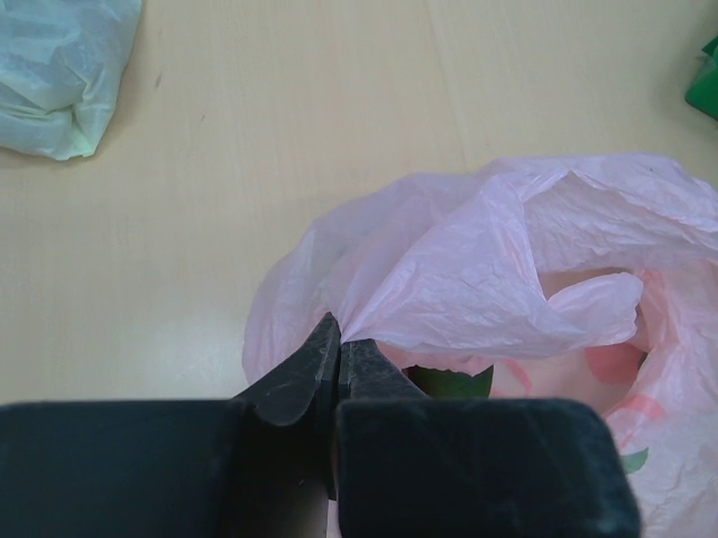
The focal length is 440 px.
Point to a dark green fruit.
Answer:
(449, 381)

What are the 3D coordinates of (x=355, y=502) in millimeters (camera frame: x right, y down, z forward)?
(0, 15, 29)

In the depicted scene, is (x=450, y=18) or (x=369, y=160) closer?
(x=369, y=160)

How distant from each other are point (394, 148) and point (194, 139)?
169 mm

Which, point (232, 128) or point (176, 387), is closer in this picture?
point (176, 387)

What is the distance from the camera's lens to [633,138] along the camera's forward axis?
15.33 inches

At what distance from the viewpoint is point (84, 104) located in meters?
0.337

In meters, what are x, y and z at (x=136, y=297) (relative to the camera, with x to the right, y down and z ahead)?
(-0.173, 0.017, 0.335)

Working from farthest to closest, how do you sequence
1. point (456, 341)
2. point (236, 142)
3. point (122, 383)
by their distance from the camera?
point (236, 142) → point (122, 383) → point (456, 341)

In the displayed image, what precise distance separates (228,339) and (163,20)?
0.296 m

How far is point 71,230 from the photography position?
0.344 meters

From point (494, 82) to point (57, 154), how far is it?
372 millimetres

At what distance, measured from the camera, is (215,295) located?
33.9cm

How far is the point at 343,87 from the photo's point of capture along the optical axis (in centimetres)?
38.6

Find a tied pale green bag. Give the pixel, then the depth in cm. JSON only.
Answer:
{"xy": [56, 67], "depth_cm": 31.1}

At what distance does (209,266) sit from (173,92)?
0.526 ft

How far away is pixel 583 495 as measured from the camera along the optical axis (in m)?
0.029

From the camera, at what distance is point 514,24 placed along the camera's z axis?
411mm

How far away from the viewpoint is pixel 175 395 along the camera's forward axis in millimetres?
321
